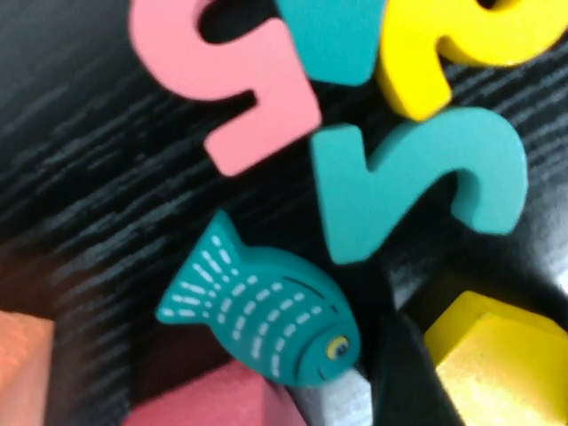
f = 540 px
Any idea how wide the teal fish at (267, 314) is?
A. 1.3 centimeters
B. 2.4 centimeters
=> B.
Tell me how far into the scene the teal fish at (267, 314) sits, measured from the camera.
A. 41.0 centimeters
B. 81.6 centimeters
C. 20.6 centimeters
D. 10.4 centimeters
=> D.
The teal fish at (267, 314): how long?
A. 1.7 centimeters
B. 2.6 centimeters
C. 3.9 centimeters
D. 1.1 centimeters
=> C.
